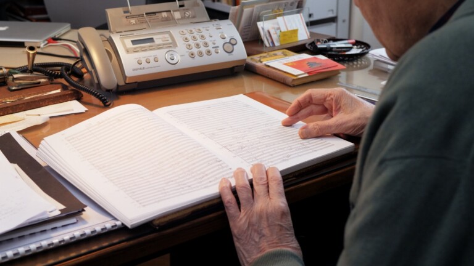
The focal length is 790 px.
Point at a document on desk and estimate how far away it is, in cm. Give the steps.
Location: (176, 154)
Opposite edges: (50, 166), (352, 144)
Size in pixels = sqrt((352 - 50)**2 + (166 - 144)**2) = 303 px
Actual size ~ 52.6 cm
Distance = focal length * actual size / size in pixels = 790 * 52.6 / 303 = 137.1 cm
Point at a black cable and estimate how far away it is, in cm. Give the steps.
Location: (66, 76)
Opposite edges: (17, 68), (111, 102)
Size in pixels = sqrt((111 - 17)**2 + (102 - 68)**2) = 100 px
Actual size ~ 22.5 cm
Distance = focal length * actual size / size in pixels = 790 * 22.5 / 100 = 177.8 cm
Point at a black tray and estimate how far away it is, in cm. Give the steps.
Location: (339, 53)
Opposite edges: (306, 47), (368, 52)
Size in pixels = sqrt((368 - 306)**2 + (52 - 47)**2) = 62 px
Actual size ~ 15.1 cm
Distance = focal length * actual size / size in pixels = 790 * 15.1 / 62 = 192.4 cm
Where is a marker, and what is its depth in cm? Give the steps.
Location: (334, 47)
Opposite edges: (316, 45), (352, 47)
Size in pixels = sqrt((352 - 316)**2 + (47 - 45)**2) = 36 px
Actual size ~ 8.8 cm
Distance = focal length * actual size / size in pixels = 790 * 8.8 / 36 = 193.1 cm
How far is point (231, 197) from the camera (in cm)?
128.2
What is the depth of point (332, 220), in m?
1.86
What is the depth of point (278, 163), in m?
1.35
